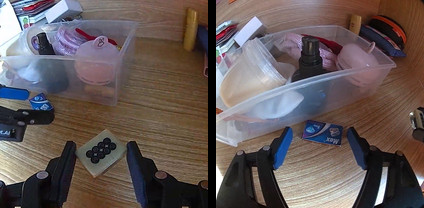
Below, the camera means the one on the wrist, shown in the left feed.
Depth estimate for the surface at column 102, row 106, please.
The depth is 21.4 cm.
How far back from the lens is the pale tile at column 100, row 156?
Maybe 10.9 cm.
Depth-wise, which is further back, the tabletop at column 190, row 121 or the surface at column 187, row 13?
That's the surface at column 187, row 13.
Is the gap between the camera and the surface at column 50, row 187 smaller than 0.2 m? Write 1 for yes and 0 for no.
1
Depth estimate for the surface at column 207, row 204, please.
It's about 4.9 cm away.
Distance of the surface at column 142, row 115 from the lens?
Close to 19.7 cm.
